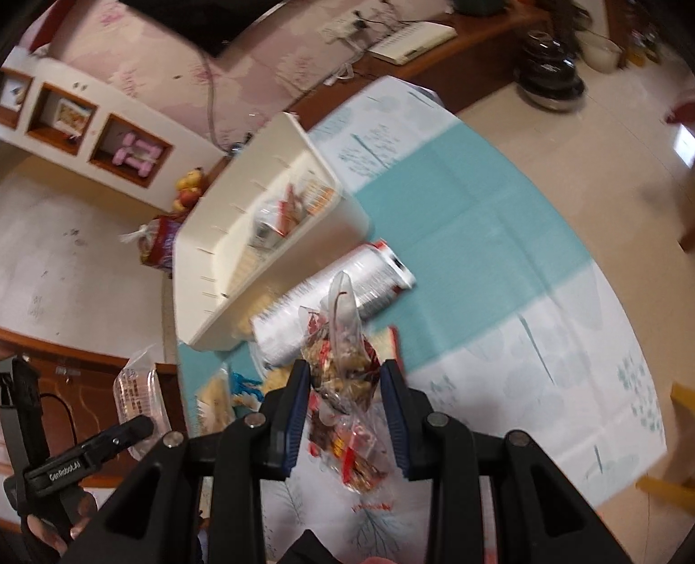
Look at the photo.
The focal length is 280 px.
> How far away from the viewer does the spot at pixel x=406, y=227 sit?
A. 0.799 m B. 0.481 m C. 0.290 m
C
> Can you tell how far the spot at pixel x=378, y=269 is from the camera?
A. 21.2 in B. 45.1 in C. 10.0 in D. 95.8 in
C
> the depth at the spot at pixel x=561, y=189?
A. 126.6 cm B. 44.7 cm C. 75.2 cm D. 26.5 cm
C
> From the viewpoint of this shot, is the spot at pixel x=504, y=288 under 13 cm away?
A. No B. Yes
A
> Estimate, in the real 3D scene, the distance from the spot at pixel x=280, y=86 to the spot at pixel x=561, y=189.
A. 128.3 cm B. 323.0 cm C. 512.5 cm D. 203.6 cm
A
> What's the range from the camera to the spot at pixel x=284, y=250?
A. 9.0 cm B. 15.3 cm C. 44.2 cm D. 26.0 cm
D
